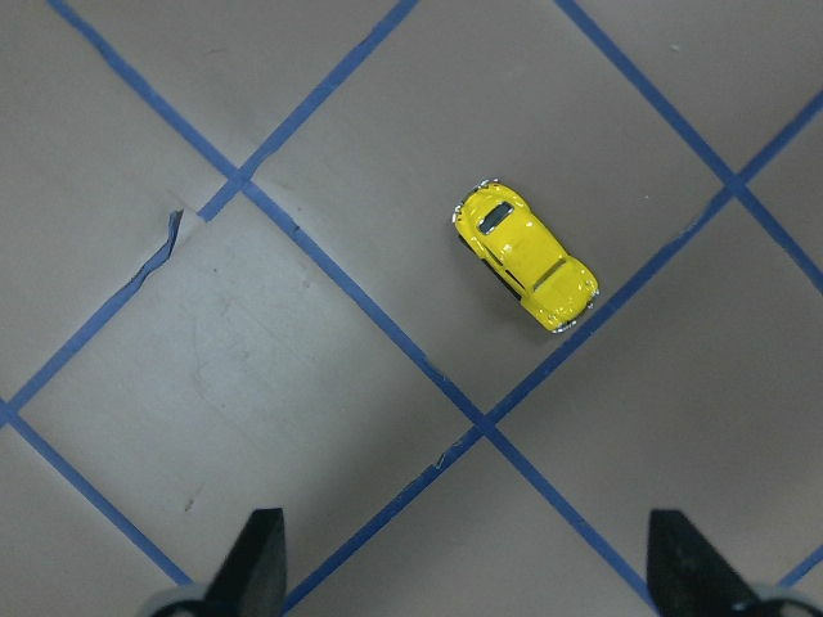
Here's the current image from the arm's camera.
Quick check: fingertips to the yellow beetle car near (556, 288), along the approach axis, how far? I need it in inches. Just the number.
9.2

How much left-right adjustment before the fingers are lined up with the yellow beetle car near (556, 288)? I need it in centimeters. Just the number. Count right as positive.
+7.7

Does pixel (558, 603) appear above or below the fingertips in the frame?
below

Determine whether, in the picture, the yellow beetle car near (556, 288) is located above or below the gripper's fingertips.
above

